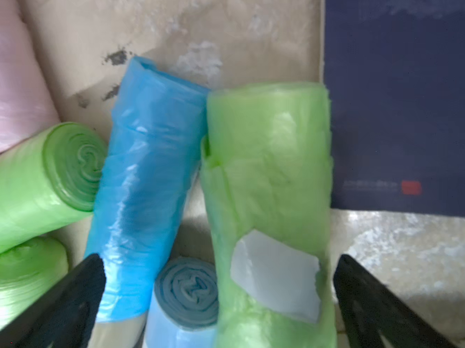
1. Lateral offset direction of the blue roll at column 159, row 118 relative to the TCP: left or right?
Left.
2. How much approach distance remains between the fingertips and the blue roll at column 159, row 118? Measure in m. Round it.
0.04 meters.
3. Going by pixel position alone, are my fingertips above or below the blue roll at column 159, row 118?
Below.
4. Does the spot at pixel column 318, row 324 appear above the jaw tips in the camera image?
No.
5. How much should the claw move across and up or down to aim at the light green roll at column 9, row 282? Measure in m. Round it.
Left 0.13 meters, down 0.05 meters.
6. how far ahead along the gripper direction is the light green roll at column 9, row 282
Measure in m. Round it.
0.03 meters.
